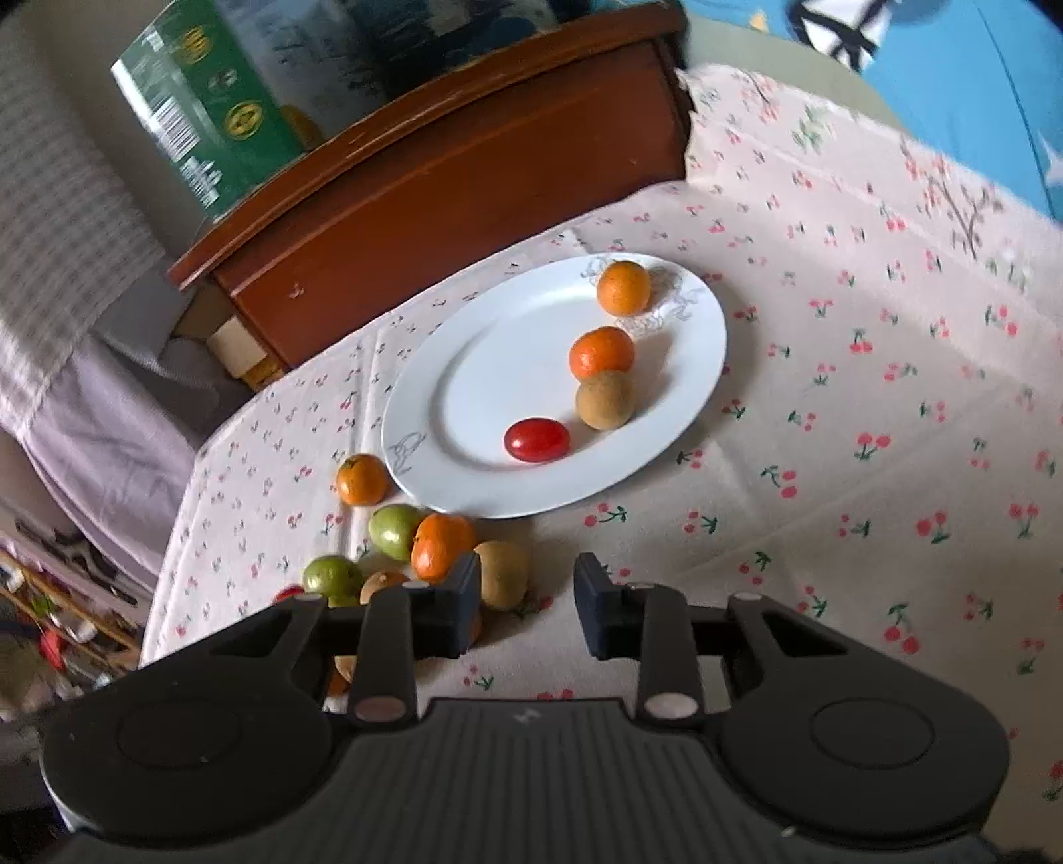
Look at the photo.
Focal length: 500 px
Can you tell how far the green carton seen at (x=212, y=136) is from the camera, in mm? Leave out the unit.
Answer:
276
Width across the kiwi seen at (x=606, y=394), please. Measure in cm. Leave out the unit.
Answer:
2.6
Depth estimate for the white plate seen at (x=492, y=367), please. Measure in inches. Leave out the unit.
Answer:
11.9
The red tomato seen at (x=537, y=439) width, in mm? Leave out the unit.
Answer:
20
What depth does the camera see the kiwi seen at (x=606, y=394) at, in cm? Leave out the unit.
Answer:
21.5
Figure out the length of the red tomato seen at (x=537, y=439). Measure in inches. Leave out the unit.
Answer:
1.2
